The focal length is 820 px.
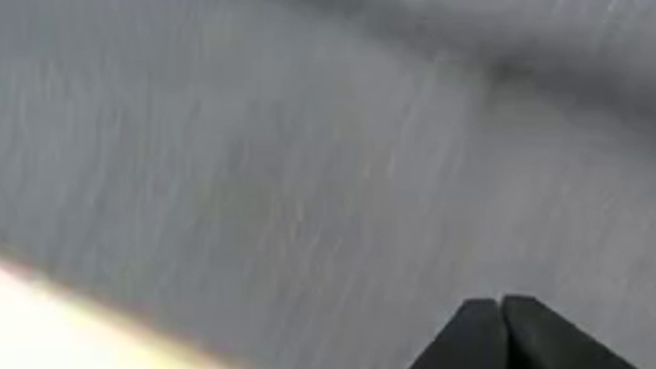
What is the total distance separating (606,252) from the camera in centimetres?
14.9

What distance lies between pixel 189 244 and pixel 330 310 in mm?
27

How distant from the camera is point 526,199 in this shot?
0.150 m

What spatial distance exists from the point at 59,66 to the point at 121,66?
0.011m

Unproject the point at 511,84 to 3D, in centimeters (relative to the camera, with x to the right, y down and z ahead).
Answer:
(3.5, -1.9, 15.3)

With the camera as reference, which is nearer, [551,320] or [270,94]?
[551,320]

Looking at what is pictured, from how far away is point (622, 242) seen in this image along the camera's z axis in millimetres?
149

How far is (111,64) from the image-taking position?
0.497 feet

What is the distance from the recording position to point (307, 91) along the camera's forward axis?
5.93 inches

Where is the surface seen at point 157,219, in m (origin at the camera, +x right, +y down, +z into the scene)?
(-0.030, 0.006, 0.147)

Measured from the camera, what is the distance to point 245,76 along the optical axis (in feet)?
0.496

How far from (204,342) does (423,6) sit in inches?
2.88

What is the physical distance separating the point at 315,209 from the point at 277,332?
23mm

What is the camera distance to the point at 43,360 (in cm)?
14.4

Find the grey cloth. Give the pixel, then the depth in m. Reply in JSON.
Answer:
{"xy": [647, 69], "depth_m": 0.151}

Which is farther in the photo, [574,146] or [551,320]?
[574,146]

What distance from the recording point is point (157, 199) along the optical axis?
0.484 ft
